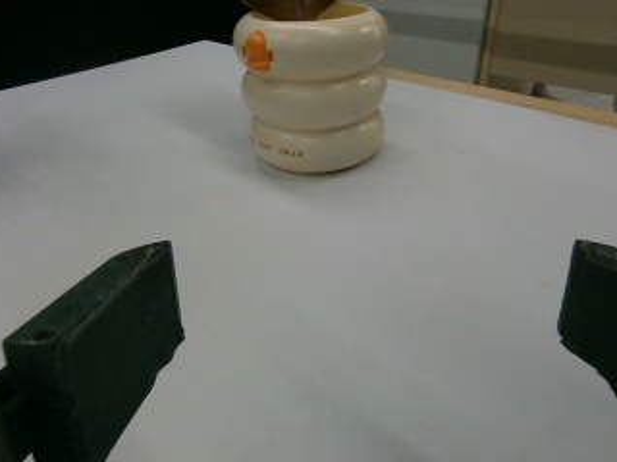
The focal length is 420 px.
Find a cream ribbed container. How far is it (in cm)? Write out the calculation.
Location: (315, 81)
Edge pixels: (243, 97), (385, 81)
Span in the image = √((385 - 243)² + (97 - 81)²) = 143 px
Physical span ≈ 9.6 cm
Distance from the camera = focal length · physical span / span in the image = 420 · 9.6 / 143 = 28.2 cm
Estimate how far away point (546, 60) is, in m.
1.300
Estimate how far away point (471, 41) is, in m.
1.378
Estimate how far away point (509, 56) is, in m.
1.363
